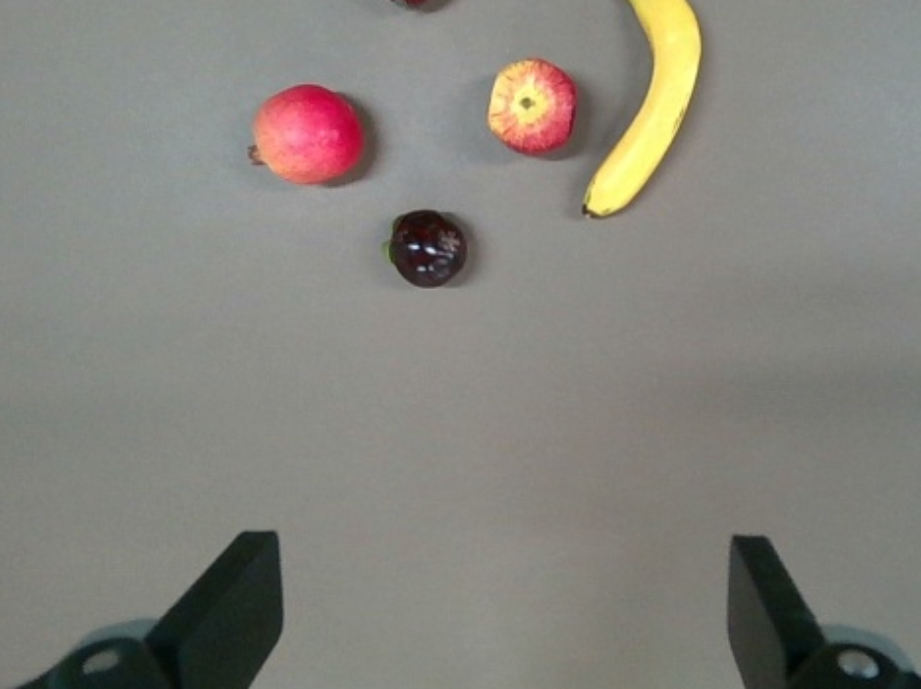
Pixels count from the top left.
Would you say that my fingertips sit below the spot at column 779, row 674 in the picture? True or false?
false

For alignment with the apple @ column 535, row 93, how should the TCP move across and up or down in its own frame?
0.3 cm to the left, 16.8 cm up

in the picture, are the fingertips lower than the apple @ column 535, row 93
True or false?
true

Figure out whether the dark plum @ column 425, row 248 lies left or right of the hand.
left

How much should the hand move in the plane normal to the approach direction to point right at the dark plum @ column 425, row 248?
8.7 cm to the left, 5.5 cm up

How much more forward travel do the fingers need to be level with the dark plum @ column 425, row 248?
42.2 cm

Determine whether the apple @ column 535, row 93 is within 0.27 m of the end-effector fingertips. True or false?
false

